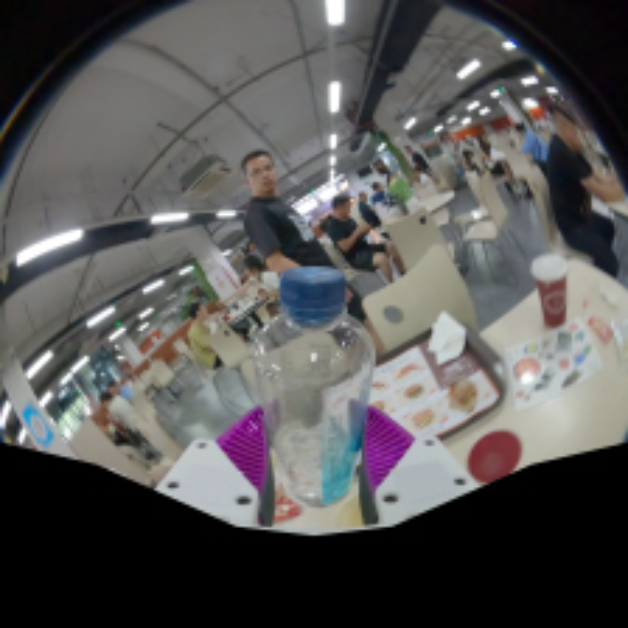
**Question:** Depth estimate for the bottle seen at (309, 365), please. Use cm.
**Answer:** ~8.3cm.

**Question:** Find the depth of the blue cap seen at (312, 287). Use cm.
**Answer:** ~8.1cm.

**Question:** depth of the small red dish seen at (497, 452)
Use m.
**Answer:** ~0.225m.

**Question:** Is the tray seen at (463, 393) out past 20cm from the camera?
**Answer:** Yes.

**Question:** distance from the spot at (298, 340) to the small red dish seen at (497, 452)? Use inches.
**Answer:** ~14.0in.

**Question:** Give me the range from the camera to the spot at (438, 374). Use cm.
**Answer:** ~43.3cm.

